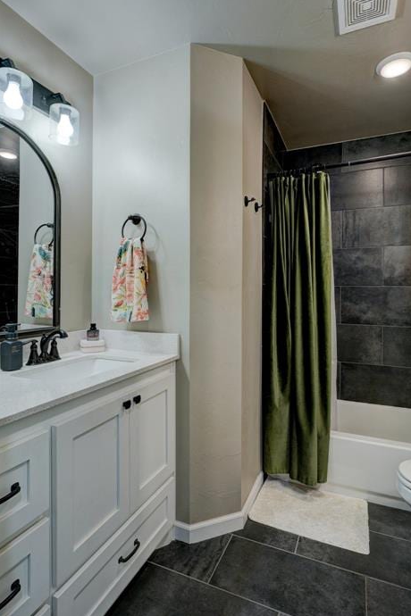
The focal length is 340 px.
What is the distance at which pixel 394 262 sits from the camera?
2537 mm

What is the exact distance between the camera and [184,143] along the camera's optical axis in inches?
66.6

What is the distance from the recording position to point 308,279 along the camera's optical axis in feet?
7.00

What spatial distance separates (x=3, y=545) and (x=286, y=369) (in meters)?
1.68

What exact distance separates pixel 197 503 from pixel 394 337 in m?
1.82

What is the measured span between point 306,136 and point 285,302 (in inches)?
54.4

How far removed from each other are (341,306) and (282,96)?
1.57 m

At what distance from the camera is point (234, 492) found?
6.01 feet

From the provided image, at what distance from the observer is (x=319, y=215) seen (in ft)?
6.99

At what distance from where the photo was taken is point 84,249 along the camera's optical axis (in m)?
1.94

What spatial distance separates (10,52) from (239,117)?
3.56 feet

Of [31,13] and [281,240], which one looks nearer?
[31,13]

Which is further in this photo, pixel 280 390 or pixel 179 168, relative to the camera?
pixel 280 390

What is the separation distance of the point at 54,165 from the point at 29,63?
17.8 inches

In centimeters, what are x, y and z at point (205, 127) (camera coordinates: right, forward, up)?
(0, 171, 92)

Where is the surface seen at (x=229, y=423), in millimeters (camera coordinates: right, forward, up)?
(125, 1807, -602)

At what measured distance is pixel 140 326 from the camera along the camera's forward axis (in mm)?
1856

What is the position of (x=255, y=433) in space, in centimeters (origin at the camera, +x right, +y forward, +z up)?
(31, 212, -77)

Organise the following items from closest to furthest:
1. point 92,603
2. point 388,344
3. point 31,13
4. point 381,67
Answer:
1. point 92,603
2. point 31,13
3. point 381,67
4. point 388,344

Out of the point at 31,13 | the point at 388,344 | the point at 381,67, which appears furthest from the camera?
the point at 388,344

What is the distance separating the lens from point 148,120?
5.91 ft

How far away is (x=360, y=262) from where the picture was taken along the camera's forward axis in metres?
2.64
